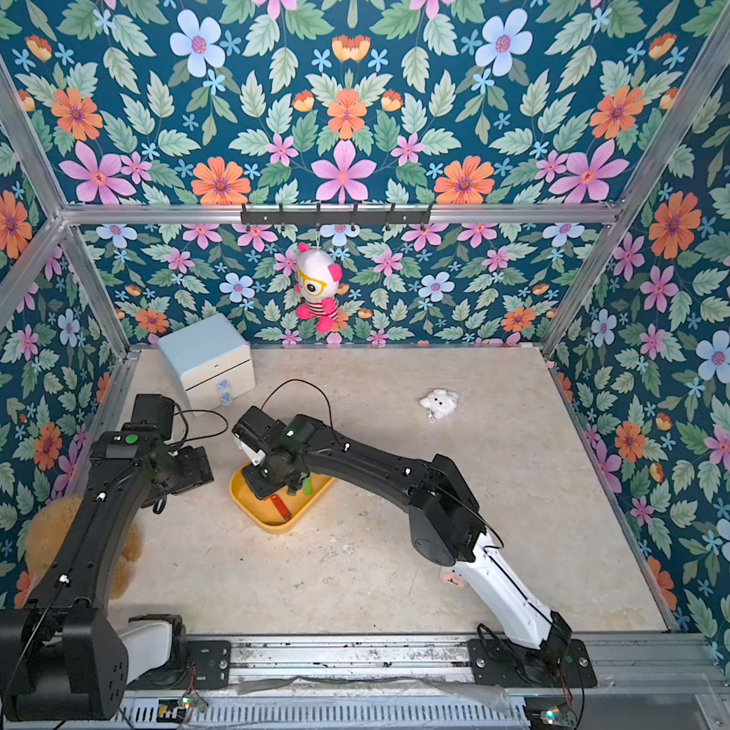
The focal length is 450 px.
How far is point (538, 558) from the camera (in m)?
0.867
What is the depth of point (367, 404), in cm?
110.9
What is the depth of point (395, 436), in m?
1.055
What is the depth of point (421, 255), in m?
1.057
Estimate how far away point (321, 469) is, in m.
0.659
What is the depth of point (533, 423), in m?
1.076
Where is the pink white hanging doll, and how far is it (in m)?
(319, 275), 0.981 m
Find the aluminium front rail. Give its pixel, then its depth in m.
(278, 683), 0.731 m
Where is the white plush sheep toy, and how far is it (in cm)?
(440, 404), 106.3 cm
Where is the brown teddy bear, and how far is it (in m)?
(50, 524), 0.701 m
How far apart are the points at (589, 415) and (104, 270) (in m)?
1.236
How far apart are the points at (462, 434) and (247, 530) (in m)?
0.543
